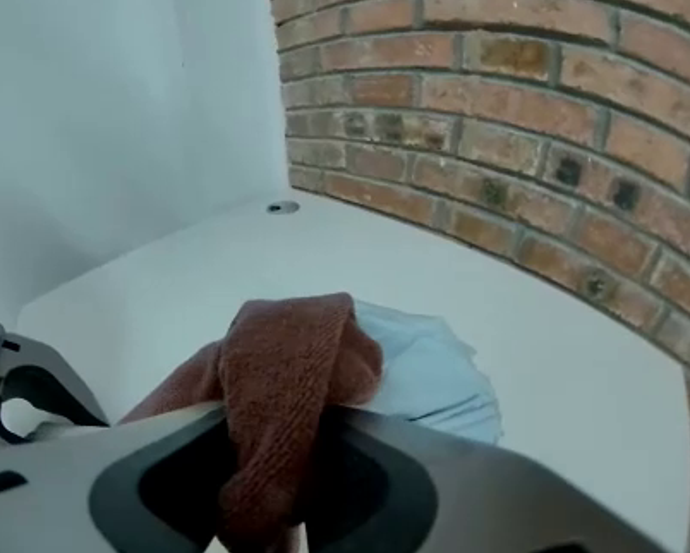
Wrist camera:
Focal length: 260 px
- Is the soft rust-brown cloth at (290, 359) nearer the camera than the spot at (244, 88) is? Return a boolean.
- True
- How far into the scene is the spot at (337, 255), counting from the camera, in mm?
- 381 millimeters
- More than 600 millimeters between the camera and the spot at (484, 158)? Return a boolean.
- False
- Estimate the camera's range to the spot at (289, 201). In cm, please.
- 53.8 centimeters
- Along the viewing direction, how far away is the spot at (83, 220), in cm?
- 29.8 centimeters
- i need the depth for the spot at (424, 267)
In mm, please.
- 372 millimeters
